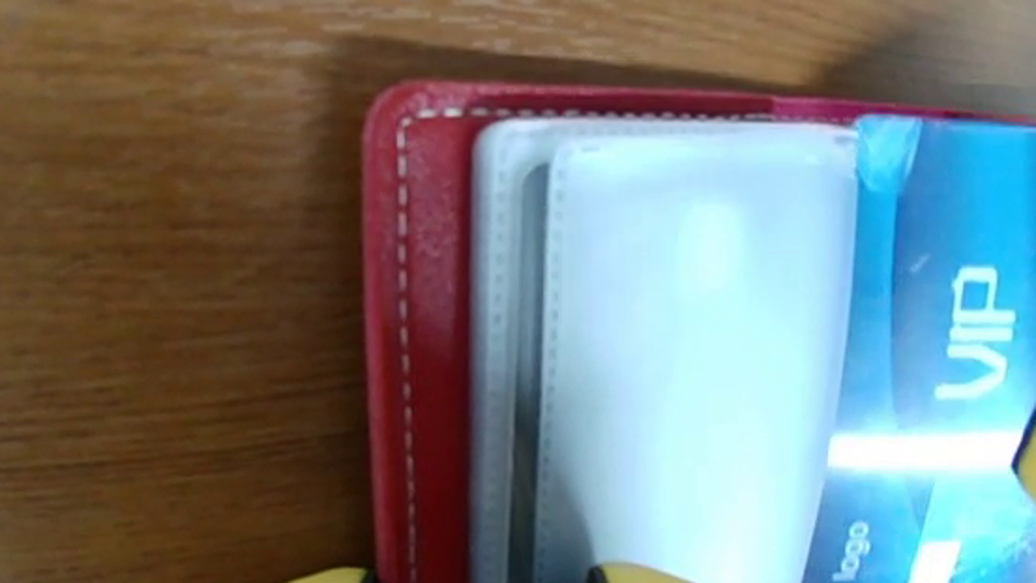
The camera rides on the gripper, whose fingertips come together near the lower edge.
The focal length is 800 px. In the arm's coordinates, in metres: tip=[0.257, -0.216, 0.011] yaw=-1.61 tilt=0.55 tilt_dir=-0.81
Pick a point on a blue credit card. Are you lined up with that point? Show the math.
Blue credit card: at (993, 227)
Where the gripper would land: (516, 581)
Gap right in the image ≈ 0.063 m
Gap up in the image ≈ 0.044 m
Image right, in the arm's axes = (cos(yaw), sin(yaw)) = (cos(-1.61), sin(-1.61)) = (-0.039, -0.999)
Image up, in the arm's axes = (-sin(yaw), cos(yaw)) = (0.999, -0.039)
Move = gap right × image right + gap up × image up = 0.063 × (-0.039, -0.999) + 0.044 × (0.999, -0.039) = (0.041, -0.065) m
Target = tip + move = (0.257, -0.216) + (0.041, -0.065) = (0.298, -0.281) m
Length of the move = √(0.041² + (-0.065)²) = 0.077 m
Lined up (within 0.02 m)? 0.077 ≥ 0.02, so no
